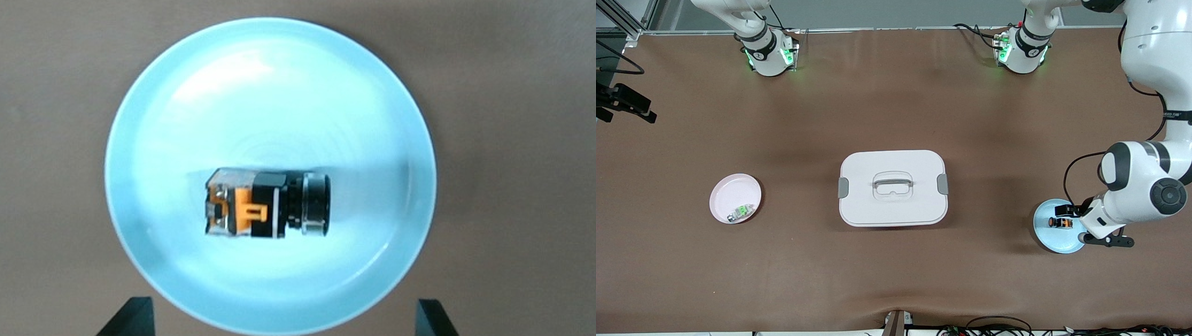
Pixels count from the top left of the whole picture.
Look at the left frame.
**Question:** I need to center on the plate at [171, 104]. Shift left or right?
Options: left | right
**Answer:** left

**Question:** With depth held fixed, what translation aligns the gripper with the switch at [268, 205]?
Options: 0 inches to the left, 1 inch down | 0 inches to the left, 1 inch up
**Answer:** 0 inches to the left, 1 inch up

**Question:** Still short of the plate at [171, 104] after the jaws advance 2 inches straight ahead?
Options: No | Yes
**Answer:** Yes

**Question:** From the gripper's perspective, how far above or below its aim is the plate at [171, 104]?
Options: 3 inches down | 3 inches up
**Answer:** 3 inches up

